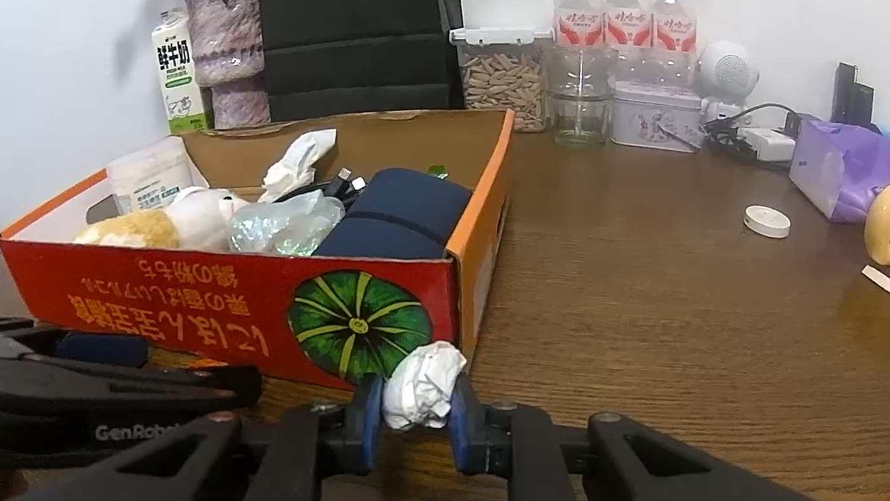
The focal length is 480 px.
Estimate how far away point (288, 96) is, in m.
0.595
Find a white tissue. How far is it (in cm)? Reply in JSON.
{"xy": [418, 391], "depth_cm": 12.7}
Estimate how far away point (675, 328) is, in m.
0.218
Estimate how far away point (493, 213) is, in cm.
22.5
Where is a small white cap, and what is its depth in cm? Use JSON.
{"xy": [763, 221], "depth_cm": 28.8}
